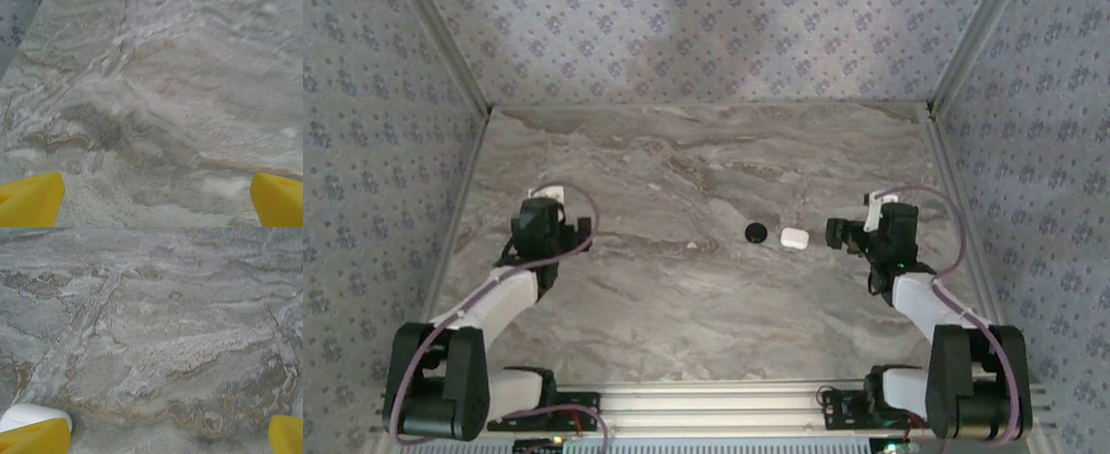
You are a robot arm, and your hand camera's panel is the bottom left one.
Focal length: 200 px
Please estimate the fingertips' distance from the case near column 28, row 411. Approx. 136 millimeters
